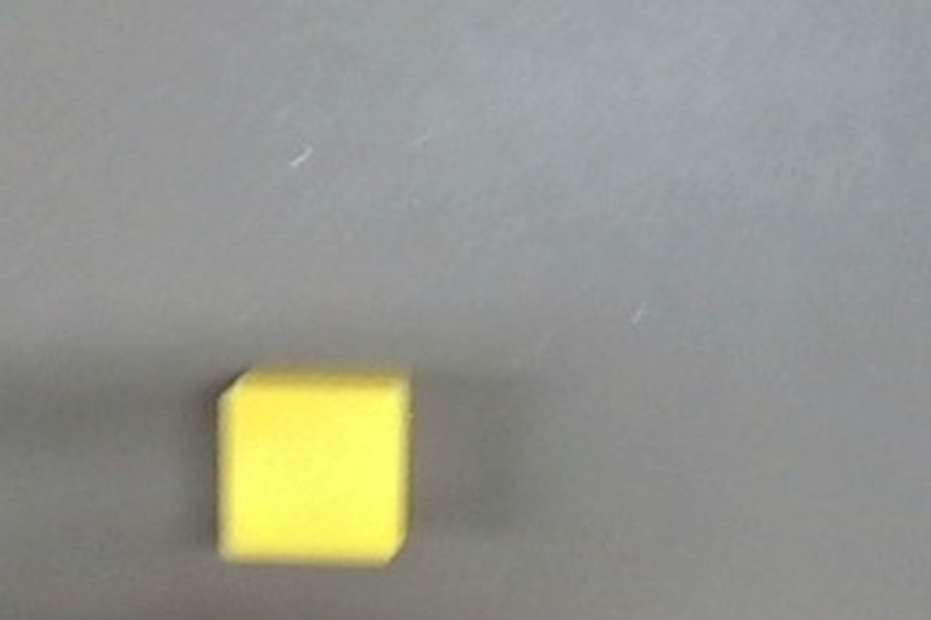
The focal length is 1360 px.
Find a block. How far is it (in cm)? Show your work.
Pixel: (313, 443)
Edges: (315, 369), (315, 562)
Size in the image = 562 - 369 = 193 px
True size: about 5.4 cm
Distance = focal length * true size / size in the image = 1360 * 5.4 / 193 = 38.1 cm
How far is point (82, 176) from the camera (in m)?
0.41
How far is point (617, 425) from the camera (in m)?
0.42
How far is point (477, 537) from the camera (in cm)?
43.3
